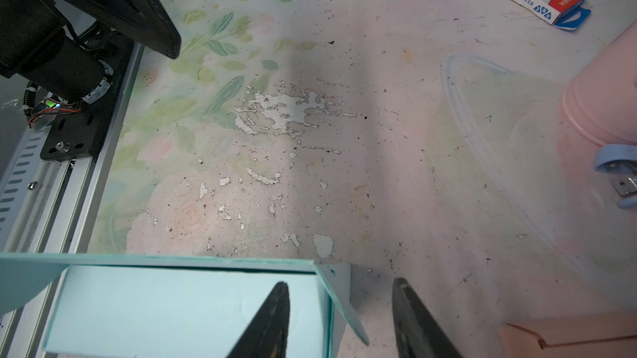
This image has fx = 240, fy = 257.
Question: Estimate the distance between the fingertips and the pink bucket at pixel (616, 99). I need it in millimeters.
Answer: Measured from the fingertips, the pink bucket at pixel (616, 99) is 273 millimeters away.

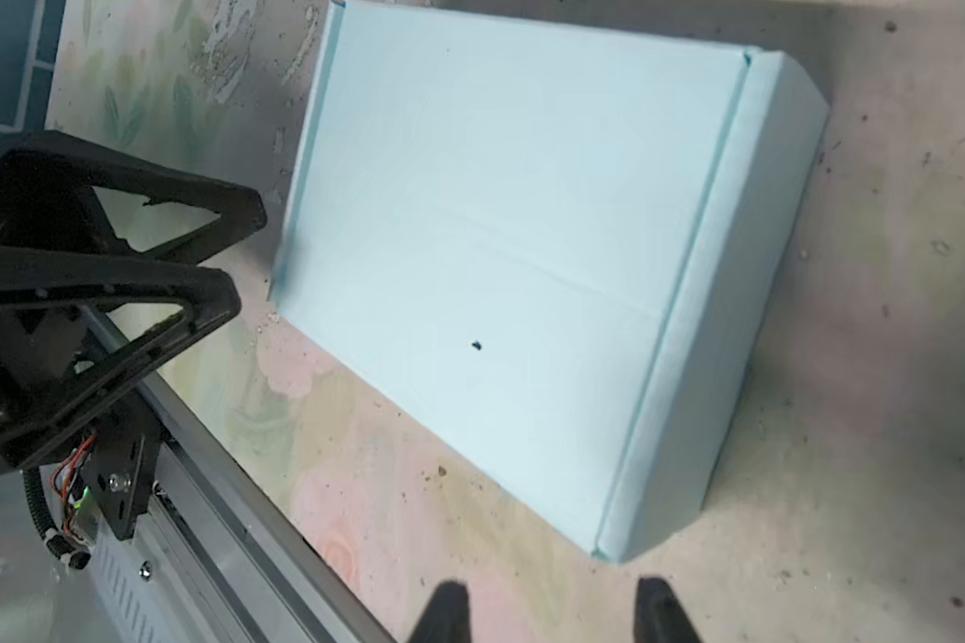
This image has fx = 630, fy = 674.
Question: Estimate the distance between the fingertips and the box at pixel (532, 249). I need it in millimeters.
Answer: Measured from the fingertips, the box at pixel (532, 249) is 75 millimeters away.

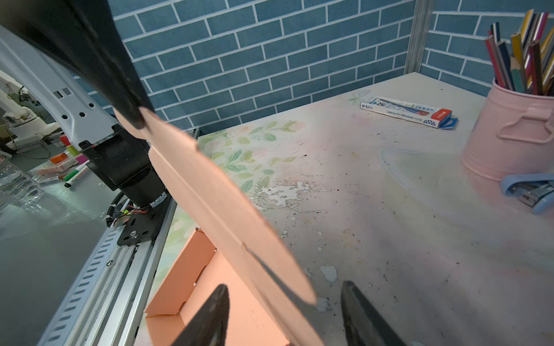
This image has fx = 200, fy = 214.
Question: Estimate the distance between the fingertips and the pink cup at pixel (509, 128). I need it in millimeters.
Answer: Measured from the fingertips, the pink cup at pixel (509, 128) is 343 millimeters away.

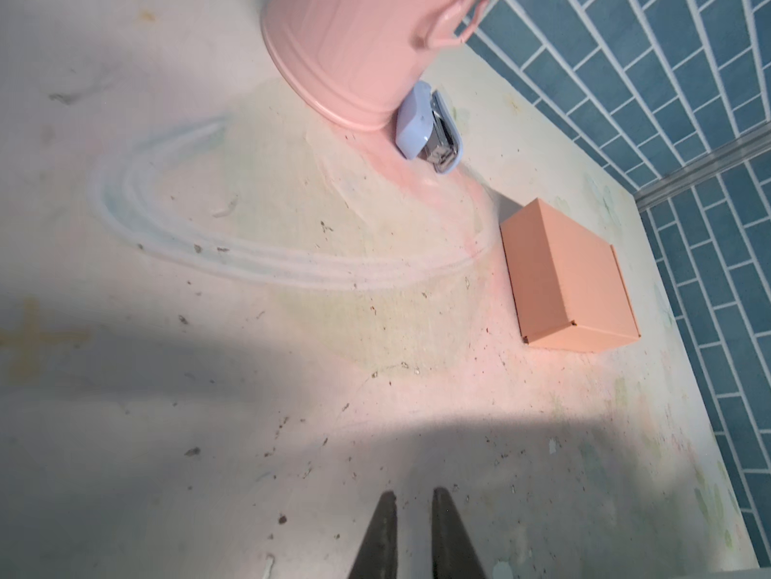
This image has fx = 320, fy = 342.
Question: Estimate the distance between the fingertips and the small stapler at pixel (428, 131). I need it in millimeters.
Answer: Measured from the fingertips, the small stapler at pixel (428, 131) is 211 millimeters away.

